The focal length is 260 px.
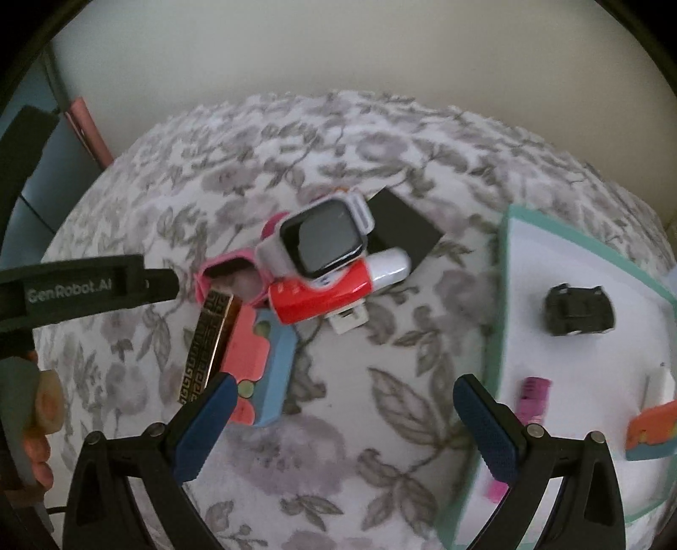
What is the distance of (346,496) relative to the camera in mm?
115

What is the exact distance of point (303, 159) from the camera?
0.247 m

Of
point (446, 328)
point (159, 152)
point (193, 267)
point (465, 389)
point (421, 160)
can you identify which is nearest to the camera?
point (465, 389)

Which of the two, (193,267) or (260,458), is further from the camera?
(193,267)

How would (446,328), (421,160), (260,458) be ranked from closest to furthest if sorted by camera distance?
(260,458), (446,328), (421,160)

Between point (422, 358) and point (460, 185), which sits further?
point (460, 185)

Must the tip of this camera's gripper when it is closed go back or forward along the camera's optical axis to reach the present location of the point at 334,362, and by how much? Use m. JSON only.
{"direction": "forward", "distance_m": 0.023}

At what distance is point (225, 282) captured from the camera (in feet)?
0.608

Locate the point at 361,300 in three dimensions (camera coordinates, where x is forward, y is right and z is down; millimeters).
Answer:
(135, 10, 1)

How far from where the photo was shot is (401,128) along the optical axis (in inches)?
10.52

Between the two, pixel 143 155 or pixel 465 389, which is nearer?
pixel 465 389

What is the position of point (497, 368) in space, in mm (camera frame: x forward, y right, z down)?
(116, 81, 37)

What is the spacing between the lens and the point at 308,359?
154 mm

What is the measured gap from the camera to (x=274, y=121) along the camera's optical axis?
31.3 centimetres

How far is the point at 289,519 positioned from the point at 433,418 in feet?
0.346

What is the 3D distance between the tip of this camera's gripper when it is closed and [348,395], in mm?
23

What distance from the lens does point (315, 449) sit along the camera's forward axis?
5.09 inches

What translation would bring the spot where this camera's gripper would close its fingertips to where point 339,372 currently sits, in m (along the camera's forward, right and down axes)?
(0.020, -0.004, 0.007)

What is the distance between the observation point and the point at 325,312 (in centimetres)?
13.2

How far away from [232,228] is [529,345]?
25.2cm

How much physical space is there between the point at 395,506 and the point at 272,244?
0.507 feet

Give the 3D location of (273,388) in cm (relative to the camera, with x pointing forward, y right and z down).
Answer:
(13.3, -3.8, 4.9)

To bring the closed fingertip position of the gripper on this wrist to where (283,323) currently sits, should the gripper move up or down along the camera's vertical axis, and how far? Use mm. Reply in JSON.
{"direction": "up", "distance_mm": 24}

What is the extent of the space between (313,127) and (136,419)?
1.218 feet

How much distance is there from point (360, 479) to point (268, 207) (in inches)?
8.76

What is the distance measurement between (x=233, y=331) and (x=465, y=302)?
14.9 cm

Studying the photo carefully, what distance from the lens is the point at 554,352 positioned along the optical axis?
133mm
